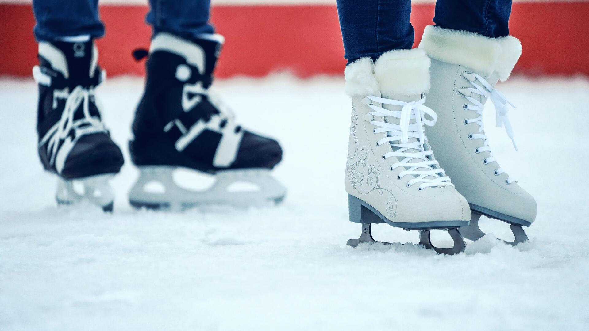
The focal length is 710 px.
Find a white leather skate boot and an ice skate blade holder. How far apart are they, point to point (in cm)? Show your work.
White leather skate boot: at (465, 125), depth ≈ 96.3 cm
Ice skate blade holder: at (206, 196), depth ≈ 133.0 cm
Gap in the image plane ≈ 41.1 cm
Depth gap = 133.0 − 96.3 = 36.7 cm
Straight-line distance = √(gap in the image plane² + depth gap²) = √(41.1² + 36.7²) = 55.1 cm
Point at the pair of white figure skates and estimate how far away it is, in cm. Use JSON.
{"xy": [453, 139], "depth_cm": 96.8}
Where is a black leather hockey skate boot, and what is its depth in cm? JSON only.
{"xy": [194, 132], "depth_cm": 131.2}
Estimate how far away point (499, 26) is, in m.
0.957
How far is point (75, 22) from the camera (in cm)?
121.6
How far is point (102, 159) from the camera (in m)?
1.191
